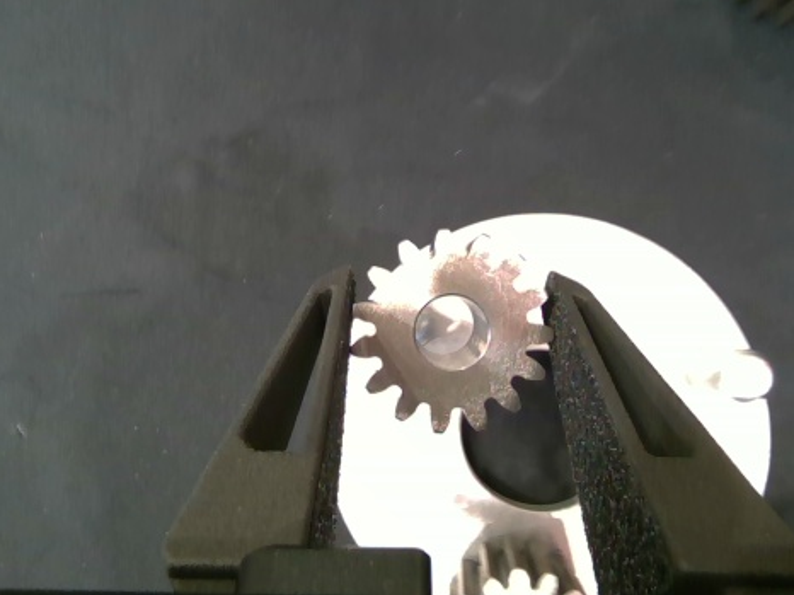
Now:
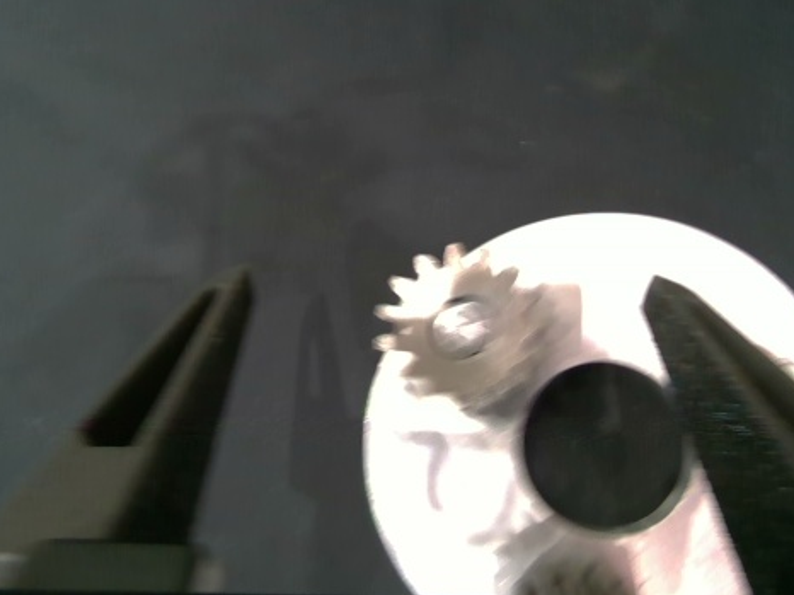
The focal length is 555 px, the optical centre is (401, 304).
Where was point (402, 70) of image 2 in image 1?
[344, 90]
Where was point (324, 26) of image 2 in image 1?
[271, 52]
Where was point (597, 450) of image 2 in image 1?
[533, 431]
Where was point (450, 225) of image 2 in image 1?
[394, 230]
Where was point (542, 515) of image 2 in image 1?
[484, 493]
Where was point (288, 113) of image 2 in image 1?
[241, 133]
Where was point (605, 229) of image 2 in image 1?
[531, 228]
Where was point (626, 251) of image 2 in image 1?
[550, 247]
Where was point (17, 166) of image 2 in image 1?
out of view
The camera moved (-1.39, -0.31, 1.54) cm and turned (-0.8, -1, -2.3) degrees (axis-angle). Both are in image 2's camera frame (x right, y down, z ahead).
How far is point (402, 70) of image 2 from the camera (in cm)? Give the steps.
Same point in image 1: (344, 90)
Lens distortion: small
Without the rotation = (344, 90) rotated by (0.8, 1, 2.3) degrees = (362, 79)
Parallax in x = 362 - 402 = -40 px
Pixels from centre = 362 - 401 = -39 px
Depth = (focal length * move right - pixels from centre * move ahead) / parallax = (555 * (-1.39) - (-39) * 1.54) / (-40) = (-771.45 - (-60.06)) / (-40) = -711.39 / (-40) = 17.8 cm
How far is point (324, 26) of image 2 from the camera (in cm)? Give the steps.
Same point in image 1: (271, 52)
Lens distortion: small
Without the rotation = (271, 52) rotated by (0.8, 1, 2.3) degrees = (291, 39)
Parallax in x = 291 - 324 = -33 px
Pixels from centre = 291 - 401 = -110 px
Depth = (focal length * move right - pixels from centre * move ahead) / parallax = (555 * (-1.39) - (-110) * 1.54) / (-33) = (-771.45 - (-169.4)) / (-33) = -602.05 / (-33) = 18.2 cm
